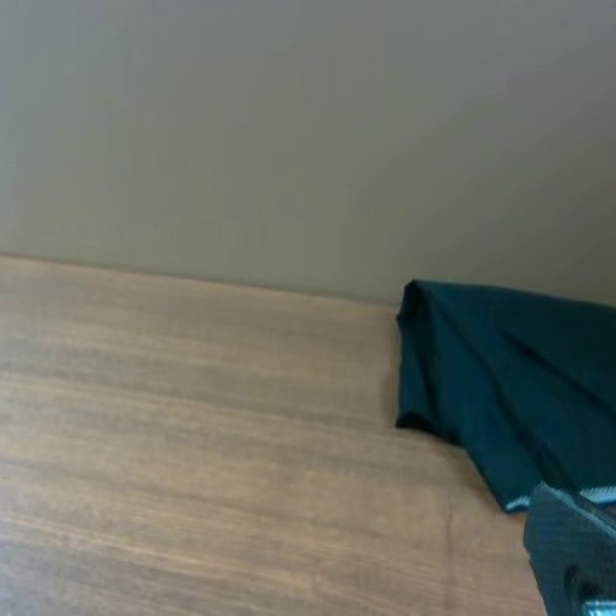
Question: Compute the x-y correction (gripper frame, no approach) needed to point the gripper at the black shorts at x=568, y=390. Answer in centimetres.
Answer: Right by 22.3 centimetres and down by 16.1 centimetres.

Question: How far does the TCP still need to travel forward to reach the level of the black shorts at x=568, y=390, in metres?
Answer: 0.284 metres.

